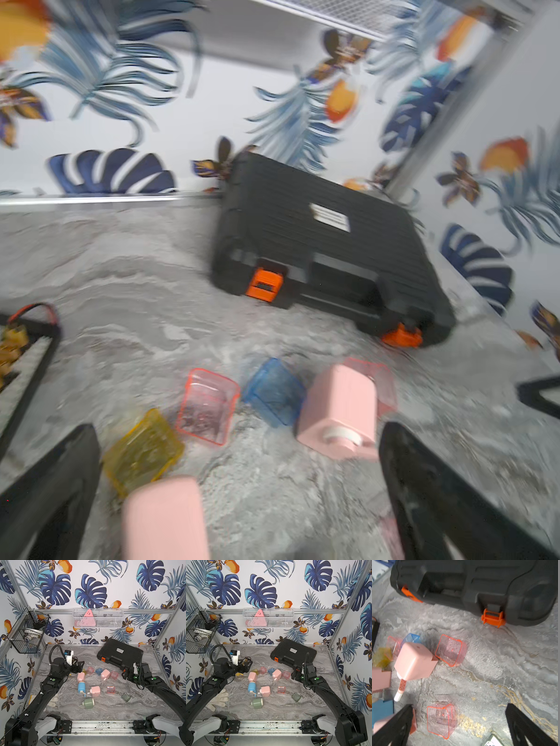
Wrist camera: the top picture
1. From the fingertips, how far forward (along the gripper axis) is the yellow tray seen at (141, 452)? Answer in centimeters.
Approximately 12.8 centimeters.
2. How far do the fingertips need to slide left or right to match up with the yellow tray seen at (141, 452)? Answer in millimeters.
Roughly 95 millimeters to the left for the yellow tray seen at (141, 452).
